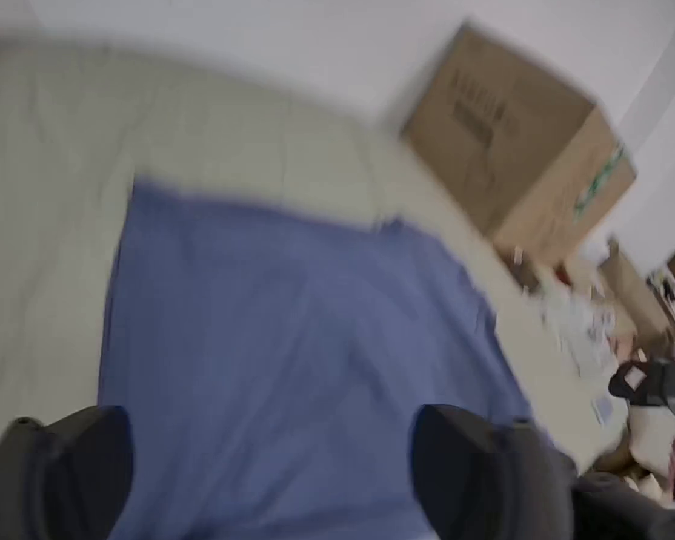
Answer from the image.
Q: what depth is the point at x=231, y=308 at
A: The point at x=231, y=308 has a depth from the camera of 0.365 m.
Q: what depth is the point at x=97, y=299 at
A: The point at x=97, y=299 has a depth from the camera of 0.281 m.
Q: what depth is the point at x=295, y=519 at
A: The point at x=295, y=519 has a depth from the camera of 0.256 m.
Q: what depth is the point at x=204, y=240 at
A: The point at x=204, y=240 has a depth from the camera of 0.404 m.
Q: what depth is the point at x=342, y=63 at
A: The point at x=342, y=63 has a depth from the camera of 1.010 m.
